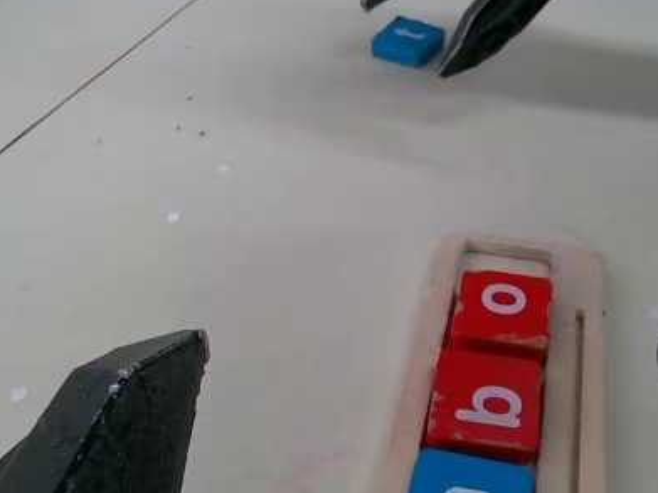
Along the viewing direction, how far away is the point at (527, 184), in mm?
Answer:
Close to 283 mm.
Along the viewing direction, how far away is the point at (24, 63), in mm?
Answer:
Close to 377 mm.
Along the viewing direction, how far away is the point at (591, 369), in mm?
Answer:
Close to 203 mm.
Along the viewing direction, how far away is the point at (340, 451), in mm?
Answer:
Close to 194 mm.
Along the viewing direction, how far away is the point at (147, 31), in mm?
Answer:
Close to 401 mm.
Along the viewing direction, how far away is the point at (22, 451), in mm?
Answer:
Close to 66 mm.
